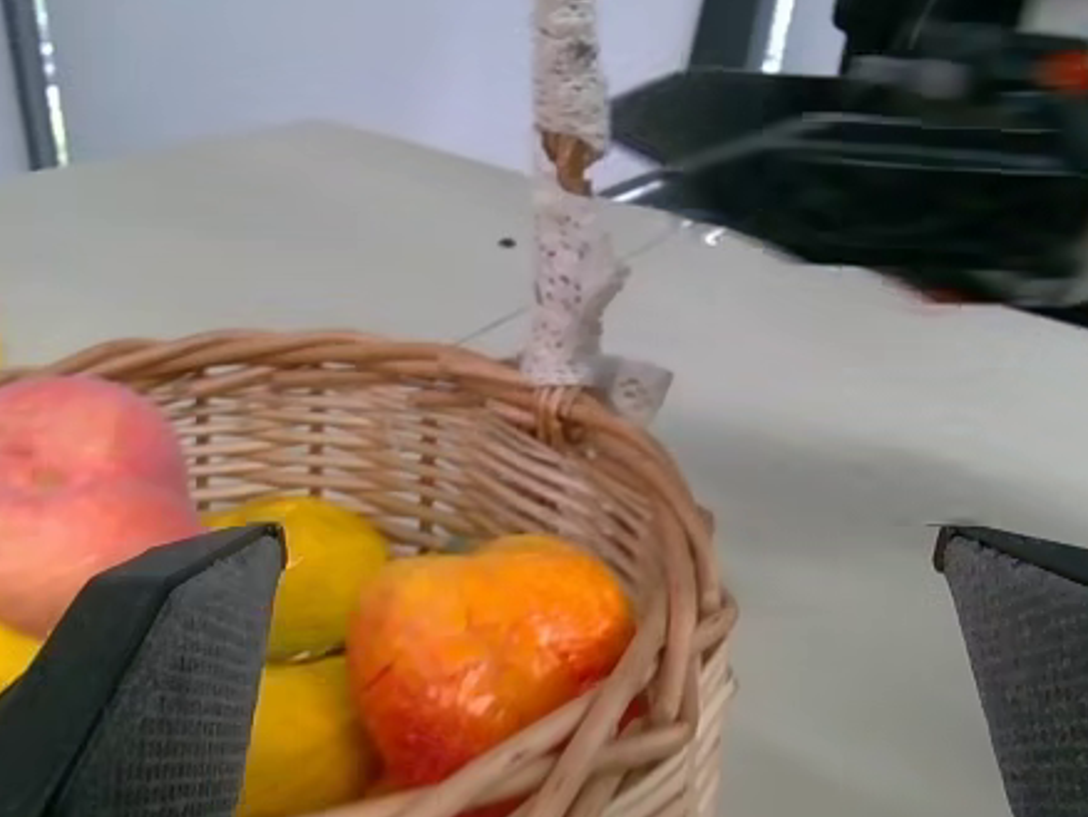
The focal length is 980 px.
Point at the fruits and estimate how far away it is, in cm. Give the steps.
Pixel: (475, 649)
Endpoints: (356, 708), (597, 559)
Span in the image = sqrt((597 - 356)^2 + (708 - 559)^2) = 283 px
Actual span: about 5.5 cm
Distance = focal length * actual span / span in the image = 980 * 5.5 / 283 = 19.0 cm
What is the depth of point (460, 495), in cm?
28.1
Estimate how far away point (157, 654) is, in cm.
7.3
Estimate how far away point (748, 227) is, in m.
0.192
